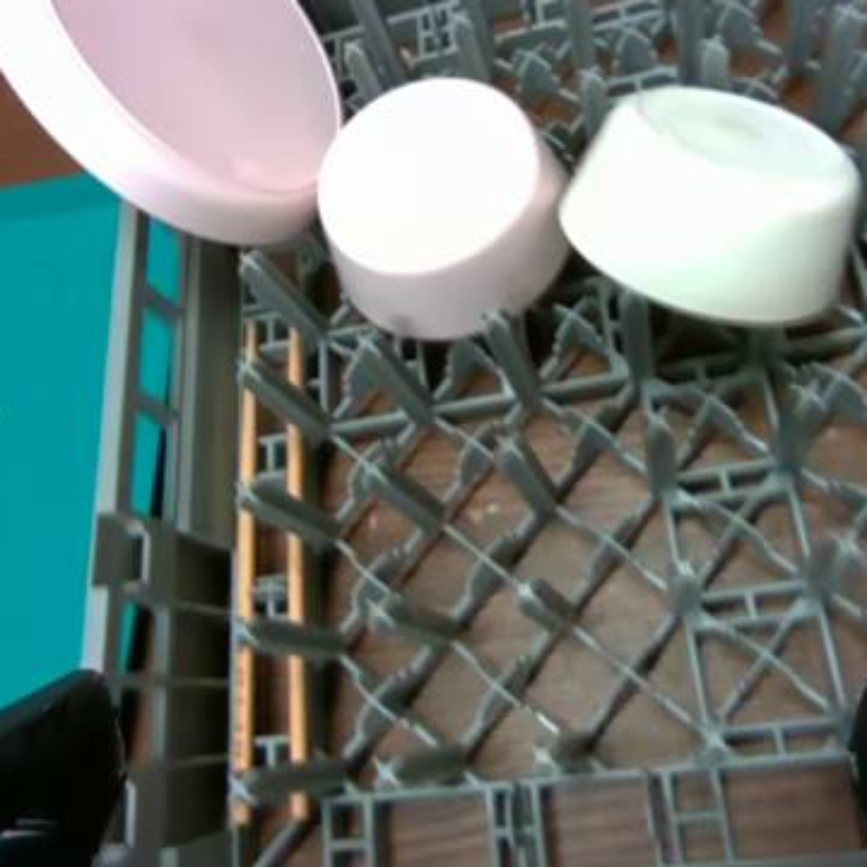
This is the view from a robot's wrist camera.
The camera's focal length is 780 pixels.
Please say which way the white cup near (711, 203) must be moved horizontally for it to be centred in this photo. -> Left
The gripper's maximum opening is 42 mm. Is the white cup near (711, 203) too wide to go between the fingers? Write 1 for yes and 0 for no. -> 1
